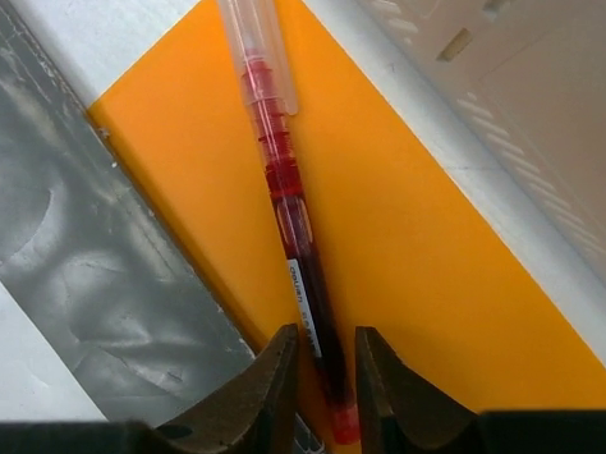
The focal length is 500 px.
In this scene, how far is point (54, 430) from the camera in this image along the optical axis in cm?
3.5

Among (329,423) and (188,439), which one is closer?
(188,439)

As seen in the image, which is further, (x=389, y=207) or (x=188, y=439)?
(x=389, y=207)

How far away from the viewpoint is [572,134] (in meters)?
0.101

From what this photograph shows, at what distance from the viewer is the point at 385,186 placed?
0.476ft

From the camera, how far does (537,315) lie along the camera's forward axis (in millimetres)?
147

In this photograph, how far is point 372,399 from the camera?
0.095 m

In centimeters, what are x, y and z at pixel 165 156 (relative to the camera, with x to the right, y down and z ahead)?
(-3.8, -1.9, 14.4)

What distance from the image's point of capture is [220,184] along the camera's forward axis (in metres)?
0.145

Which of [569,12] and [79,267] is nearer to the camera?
[569,12]

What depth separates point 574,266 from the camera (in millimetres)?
146

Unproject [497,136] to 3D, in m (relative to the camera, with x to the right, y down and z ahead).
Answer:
(0.052, -0.024, 0.131)

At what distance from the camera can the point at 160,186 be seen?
14.5 centimetres

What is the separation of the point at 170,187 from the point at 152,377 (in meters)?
0.054

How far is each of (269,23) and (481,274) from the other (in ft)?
0.303

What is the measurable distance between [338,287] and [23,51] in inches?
4.14

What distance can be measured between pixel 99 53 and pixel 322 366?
10.7 cm

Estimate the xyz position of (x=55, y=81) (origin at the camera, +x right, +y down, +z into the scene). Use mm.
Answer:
(-65, -38, 139)

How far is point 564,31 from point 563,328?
3.88 inches

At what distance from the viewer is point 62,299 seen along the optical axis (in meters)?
0.140

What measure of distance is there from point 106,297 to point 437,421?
0.329 ft
